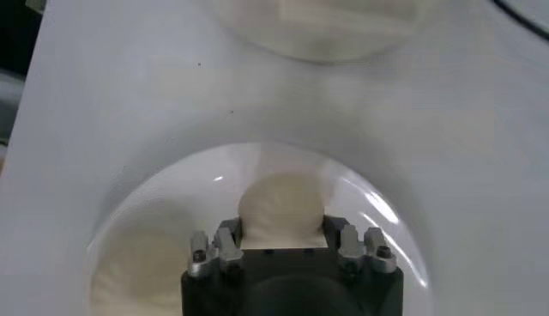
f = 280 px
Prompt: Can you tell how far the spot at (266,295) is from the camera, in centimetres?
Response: I'd say 12.5 cm.

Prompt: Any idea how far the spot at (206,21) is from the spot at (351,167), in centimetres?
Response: Somewhere around 21.3 cm.

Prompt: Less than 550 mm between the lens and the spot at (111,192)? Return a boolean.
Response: true

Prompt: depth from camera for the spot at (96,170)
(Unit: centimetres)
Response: About 26.8 cm from the camera.

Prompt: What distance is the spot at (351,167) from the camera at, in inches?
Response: Close to 11.3 in.

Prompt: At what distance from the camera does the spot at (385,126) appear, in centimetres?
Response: It's roughly 29.6 cm from the lens.

